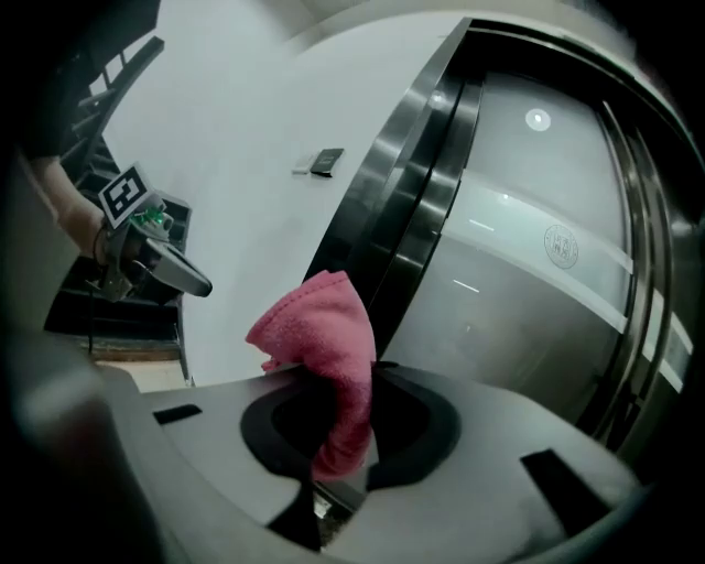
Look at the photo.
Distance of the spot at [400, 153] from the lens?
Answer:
It's about 0.288 metres away.
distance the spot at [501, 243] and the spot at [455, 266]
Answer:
Around 0.154 metres, point to point.
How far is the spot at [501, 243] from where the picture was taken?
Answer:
Approximately 0.362 metres.
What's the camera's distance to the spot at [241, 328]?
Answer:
Approximately 0.467 metres.
